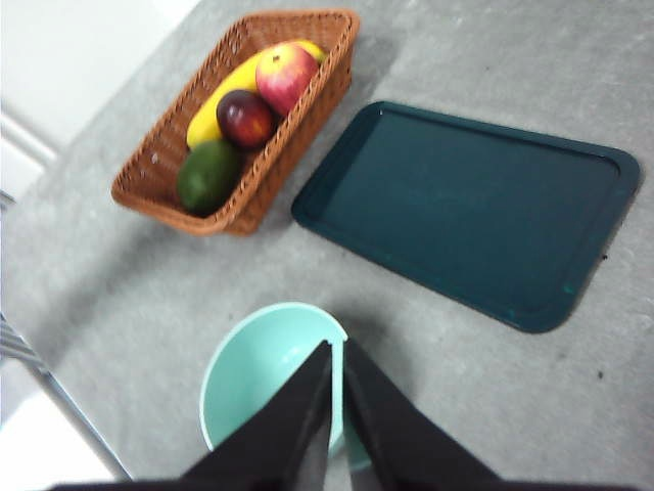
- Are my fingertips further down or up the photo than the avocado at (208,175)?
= down
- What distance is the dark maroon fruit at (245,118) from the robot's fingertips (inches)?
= 15.8
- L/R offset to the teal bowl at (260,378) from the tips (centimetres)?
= 6.0 to the left
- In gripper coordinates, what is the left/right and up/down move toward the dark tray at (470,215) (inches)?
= 4.4 to the right, then 1.7 down
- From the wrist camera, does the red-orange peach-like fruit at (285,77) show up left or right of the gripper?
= left
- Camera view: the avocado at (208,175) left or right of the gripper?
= left
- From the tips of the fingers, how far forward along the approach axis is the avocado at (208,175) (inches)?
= 13.9
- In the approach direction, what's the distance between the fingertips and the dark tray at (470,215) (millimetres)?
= 261
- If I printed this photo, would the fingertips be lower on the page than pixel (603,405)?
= no
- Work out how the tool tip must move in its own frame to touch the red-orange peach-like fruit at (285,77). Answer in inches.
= 2.0 to the left, then 2.4 up, then 15.5 forward
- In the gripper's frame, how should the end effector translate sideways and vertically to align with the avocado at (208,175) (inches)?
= 5.0 to the left, then 1.2 down
